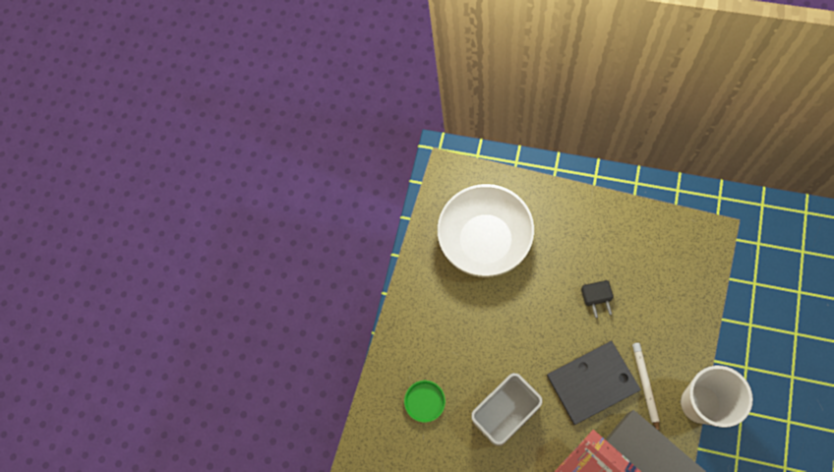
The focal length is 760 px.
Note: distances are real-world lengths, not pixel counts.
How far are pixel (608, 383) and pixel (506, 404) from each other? 13.5 cm.
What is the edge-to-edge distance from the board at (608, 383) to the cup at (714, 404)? 5.1 cm.
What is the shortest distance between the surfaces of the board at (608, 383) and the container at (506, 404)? 2.6 cm.
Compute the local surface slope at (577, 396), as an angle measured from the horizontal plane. 0 deg.
